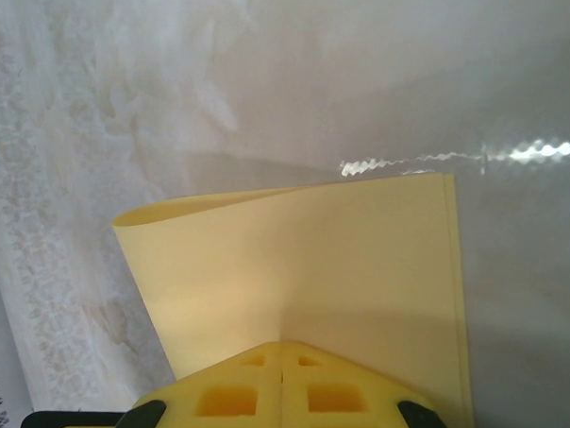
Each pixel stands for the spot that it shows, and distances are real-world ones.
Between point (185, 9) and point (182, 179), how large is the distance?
0.148 ft

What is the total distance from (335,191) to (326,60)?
0.078 feet

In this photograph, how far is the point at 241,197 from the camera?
0.290ft

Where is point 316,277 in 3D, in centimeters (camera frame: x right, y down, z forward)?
(0.7, 1.3, 7.7)

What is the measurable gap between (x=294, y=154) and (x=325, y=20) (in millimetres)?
26

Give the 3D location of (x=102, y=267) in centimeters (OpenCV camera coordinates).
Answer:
(-9.1, 2.7, 18.4)

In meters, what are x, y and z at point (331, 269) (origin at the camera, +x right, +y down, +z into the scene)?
(0.009, 0.011, 0.074)

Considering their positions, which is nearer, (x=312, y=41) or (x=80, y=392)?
(x=312, y=41)

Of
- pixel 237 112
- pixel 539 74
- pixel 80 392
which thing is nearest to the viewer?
pixel 539 74

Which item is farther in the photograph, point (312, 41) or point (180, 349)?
point (180, 349)

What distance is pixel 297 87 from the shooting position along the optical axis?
0.244ft

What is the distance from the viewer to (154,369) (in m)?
0.164

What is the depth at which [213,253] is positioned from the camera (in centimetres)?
9.5

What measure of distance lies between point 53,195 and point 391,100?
0.730 ft

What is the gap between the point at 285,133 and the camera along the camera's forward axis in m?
0.079

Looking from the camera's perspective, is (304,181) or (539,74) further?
(304,181)

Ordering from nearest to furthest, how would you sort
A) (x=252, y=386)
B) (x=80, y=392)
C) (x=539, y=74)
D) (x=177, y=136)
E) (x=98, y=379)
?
1. (x=539, y=74)
2. (x=252, y=386)
3. (x=177, y=136)
4. (x=98, y=379)
5. (x=80, y=392)

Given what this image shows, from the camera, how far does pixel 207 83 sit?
0.309 ft

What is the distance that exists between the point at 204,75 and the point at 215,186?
0.029 m

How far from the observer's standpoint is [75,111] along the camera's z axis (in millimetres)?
164

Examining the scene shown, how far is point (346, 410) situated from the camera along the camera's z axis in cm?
7.0

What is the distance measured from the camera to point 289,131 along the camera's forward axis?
0.257ft

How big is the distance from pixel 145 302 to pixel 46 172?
14.5cm
